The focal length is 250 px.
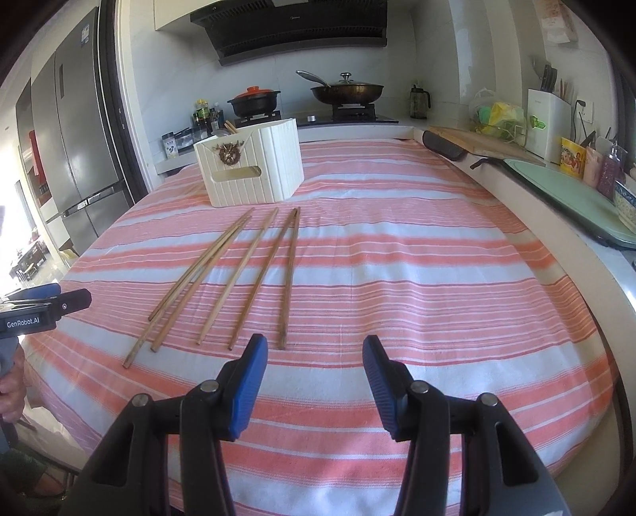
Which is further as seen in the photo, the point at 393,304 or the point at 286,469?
the point at 393,304

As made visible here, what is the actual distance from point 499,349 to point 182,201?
1.874ft

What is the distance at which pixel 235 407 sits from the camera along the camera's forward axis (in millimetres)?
68

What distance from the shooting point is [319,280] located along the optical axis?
0.747 ft

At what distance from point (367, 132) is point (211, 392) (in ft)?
2.790

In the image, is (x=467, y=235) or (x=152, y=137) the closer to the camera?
(x=467, y=235)

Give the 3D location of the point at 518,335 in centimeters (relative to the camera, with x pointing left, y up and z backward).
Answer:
(-17.0, -5.1, -14.4)

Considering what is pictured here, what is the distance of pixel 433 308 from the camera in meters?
0.184

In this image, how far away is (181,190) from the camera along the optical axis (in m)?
0.536

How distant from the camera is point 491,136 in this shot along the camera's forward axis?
48.5cm

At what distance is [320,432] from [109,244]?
0.528 meters

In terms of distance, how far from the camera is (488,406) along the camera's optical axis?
0.058m

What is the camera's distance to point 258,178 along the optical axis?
1.150ft

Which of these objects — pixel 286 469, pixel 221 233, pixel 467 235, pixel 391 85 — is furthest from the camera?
pixel 391 85

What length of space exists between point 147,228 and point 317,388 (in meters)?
0.442

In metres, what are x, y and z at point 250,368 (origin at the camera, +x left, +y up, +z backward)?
(0.025, -0.037, -0.088)

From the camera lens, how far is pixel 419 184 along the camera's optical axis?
38.2cm
